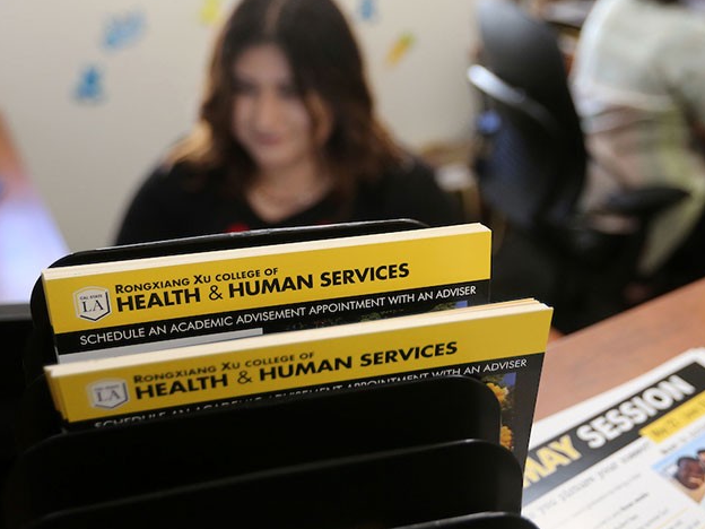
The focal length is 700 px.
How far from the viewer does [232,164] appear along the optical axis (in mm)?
1340

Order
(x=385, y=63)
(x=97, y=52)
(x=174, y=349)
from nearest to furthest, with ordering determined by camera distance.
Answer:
(x=174, y=349)
(x=97, y=52)
(x=385, y=63)

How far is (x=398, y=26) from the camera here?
2.45 metres

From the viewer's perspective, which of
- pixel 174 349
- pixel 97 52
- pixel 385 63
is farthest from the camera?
pixel 385 63

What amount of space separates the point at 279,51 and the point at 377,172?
28cm

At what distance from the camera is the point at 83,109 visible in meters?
2.06

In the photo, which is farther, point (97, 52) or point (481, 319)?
point (97, 52)

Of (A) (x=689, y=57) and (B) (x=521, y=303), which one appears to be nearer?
(B) (x=521, y=303)

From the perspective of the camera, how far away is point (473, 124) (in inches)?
114

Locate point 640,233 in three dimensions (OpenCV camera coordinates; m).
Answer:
(0.71, -0.08, 1.75)

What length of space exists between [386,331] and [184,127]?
1999 mm

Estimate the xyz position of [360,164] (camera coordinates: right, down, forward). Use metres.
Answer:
(0.02, -0.19, 1.30)

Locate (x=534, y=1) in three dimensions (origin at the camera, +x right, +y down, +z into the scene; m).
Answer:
(0.67, -0.97, 2.60)

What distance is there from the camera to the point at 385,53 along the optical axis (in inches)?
97.4

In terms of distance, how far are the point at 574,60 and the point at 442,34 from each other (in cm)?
56

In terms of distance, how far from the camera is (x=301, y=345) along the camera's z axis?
0.40m

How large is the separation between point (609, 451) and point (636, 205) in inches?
44.9

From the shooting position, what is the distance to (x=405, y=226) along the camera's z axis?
18.0 inches

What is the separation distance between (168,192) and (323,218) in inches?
12.1

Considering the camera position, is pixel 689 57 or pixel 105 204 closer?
pixel 689 57

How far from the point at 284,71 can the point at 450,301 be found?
859 millimetres

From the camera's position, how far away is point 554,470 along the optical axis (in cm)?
65

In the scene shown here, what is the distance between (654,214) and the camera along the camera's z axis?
5.63 ft
